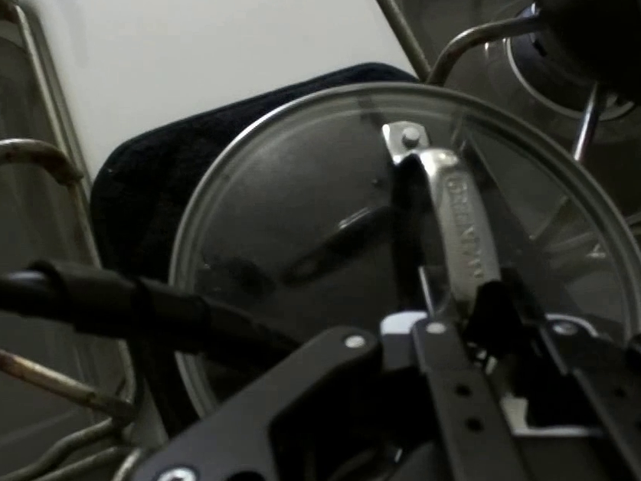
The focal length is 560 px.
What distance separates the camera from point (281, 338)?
0.155 metres

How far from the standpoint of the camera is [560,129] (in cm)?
31.1

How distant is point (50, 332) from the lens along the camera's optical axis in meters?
0.238

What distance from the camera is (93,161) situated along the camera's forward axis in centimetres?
25.5

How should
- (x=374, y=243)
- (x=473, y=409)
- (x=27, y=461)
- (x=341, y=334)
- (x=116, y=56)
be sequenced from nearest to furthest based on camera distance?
(x=473, y=409), (x=341, y=334), (x=374, y=243), (x=27, y=461), (x=116, y=56)

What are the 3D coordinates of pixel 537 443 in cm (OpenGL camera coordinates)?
(3.6, -3.4, -9.1)

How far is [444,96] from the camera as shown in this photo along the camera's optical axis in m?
0.224

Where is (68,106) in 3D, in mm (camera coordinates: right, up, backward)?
(-113, 60, -265)

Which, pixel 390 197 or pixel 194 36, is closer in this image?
pixel 390 197

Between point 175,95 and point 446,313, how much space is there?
0.602 feet

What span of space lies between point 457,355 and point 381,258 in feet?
0.291

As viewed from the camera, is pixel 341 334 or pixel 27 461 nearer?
pixel 341 334

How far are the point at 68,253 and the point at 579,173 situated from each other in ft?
0.699

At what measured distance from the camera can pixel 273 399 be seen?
0.103 metres

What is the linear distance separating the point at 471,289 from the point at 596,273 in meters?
0.081

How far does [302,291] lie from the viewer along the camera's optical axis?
0.193 m

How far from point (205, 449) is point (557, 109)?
0.962 feet

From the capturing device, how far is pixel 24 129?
0.268 metres

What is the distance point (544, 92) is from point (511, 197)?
0.441 feet

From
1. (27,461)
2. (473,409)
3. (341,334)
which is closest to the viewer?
(473,409)

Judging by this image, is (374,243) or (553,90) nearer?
(374,243)

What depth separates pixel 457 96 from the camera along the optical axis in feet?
0.732

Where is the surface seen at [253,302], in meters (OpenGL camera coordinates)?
(-0.022, -0.021, -0.189)
